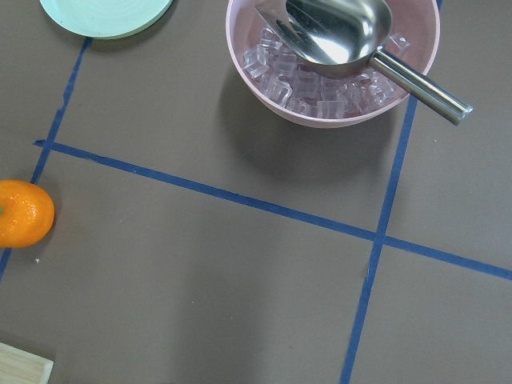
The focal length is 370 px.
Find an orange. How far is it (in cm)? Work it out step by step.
Location: (27, 210)
Endpoints: (27, 181), (27, 245)
Size in the image = 245 - 181 = 64 px
True size: about 6.9 cm
Depth = focal length * true size / size in the image = 370 * 6.9 / 64 = 39.9 cm
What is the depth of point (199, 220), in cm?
41.8
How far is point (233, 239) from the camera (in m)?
0.413
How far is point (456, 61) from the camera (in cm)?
43.2
